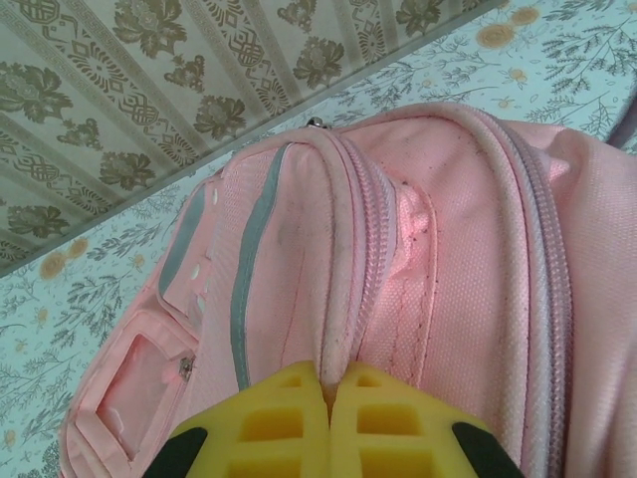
Operator: Report the depth value at pixel (157, 242).
Robot: It's roughly 46.3 cm from the lens.
Operator: Report the depth value at pixel (344, 374).
Robot: It's roughly 8.3 cm from the lens.
Operator: Report the depth value at pixel (535, 414).
Robot: It's roughly 8.0 cm from the lens.
Operator: Report the depth value at pixel (64, 271).
Robot: It's roughly 48.9 cm from the lens.
